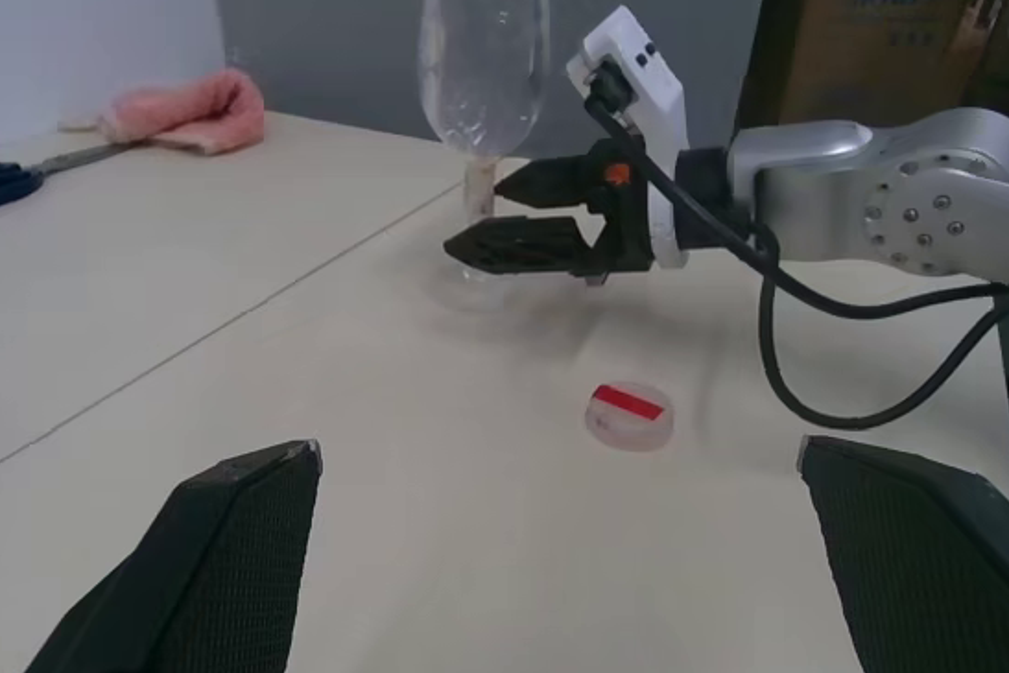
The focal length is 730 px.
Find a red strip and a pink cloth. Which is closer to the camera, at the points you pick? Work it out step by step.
Red strip: at (633, 404), depth ≈ 34.3 cm
Pink cloth: at (214, 115), depth ≈ 64.6 cm
Depths: 34.3 < 64.6
Closer to the camera: red strip
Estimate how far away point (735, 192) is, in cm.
31.9
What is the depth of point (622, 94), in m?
0.299
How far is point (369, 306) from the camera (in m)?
0.406
